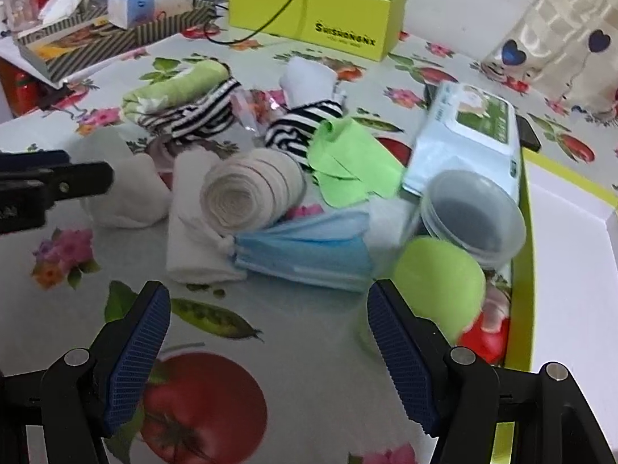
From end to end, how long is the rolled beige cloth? Roughly 69 millimeters.
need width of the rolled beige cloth About 45 millimeters.
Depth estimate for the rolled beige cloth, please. Roughly 186 millimeters from the viewpoint.
